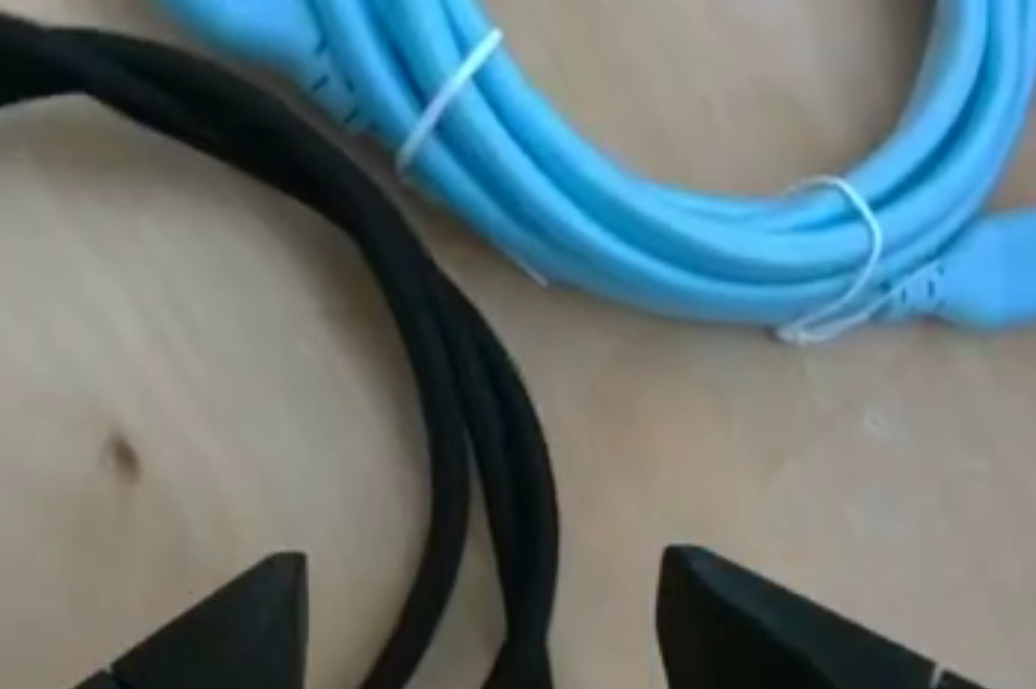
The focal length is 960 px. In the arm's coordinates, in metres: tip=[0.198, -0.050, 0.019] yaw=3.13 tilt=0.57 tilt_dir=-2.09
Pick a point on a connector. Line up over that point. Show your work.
Connector: at (1031, 262)
Spot straight below the gripper: (422, 574)
Offset right in the picture ~ 0.107 m
Offset up in the picture ~ 0.051 m
Picture right, in the arm's axes = (cos(yaw), sin(yaw)) = (cos(3.13), sin(3.13)) = (-1.000, 0.012)
Picture up, in the arm's axes = (-sin(yaw), cos(yaw)) = (-0.012, -1.000)
Move = offset right * picture right + offset up * picture up = 0.107 * (-1.000, 0.012) + 0.051 * (-0.012, -1.000) = (-0.108, -0.050) m
Goal = tip + move = (0.198, -0.050) + (-0.108, -0.050) = (0.090, -0.100) m
Length of the move = sqrt((-0.108)**2 + (-0.050)**2) = 0.119 m
Already lined up (within 0.02 m)? 0.119 >= 0.02, so no
